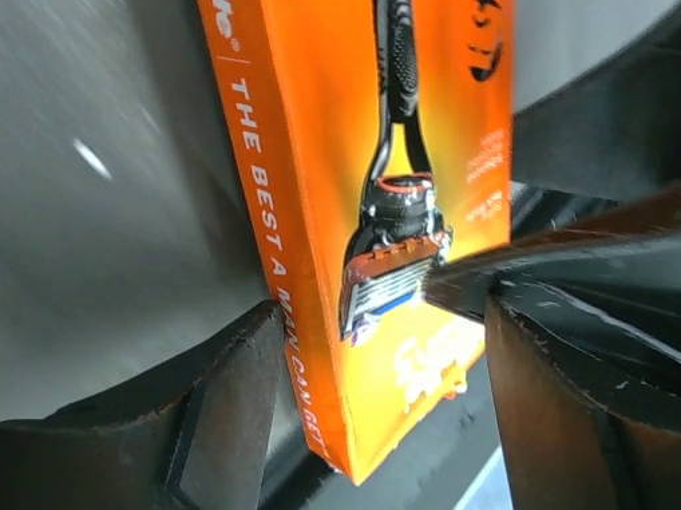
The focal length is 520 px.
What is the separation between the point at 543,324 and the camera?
0.14 m

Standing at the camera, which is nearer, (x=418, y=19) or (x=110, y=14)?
(x=110, y=14)

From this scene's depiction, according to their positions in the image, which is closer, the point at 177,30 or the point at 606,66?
the point at 177,30

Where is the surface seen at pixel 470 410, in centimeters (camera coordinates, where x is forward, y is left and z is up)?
(27.8, -7.0, -8.4)

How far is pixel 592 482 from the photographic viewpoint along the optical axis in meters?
0.07

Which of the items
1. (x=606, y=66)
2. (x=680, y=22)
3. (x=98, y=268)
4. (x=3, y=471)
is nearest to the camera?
(x=3, y=471)

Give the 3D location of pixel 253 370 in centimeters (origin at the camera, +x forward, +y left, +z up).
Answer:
(11.7, 1.9, -2.5)

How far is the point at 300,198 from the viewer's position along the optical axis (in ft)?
0.40

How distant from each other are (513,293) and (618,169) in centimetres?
8.3

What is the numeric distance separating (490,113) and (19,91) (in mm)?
129

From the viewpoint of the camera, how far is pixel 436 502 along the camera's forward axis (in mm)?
285

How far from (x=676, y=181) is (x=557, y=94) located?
5.5 centimetres

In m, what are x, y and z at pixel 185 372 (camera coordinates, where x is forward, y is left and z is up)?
(0.094, 0.027, -0.021)

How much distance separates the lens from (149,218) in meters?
0.13

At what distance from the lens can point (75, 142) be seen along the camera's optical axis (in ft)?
0.38

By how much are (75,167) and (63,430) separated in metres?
0.08

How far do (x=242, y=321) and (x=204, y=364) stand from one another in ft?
0.09

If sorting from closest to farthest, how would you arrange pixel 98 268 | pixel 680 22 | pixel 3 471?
pixel 3 471, pixel 98 268, pixel 680 22

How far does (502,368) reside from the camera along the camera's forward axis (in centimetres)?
12.4

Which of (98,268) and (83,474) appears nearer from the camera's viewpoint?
(83,474)

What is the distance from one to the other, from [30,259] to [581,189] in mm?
180

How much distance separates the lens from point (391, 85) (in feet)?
0.43

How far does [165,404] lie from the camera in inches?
3.07
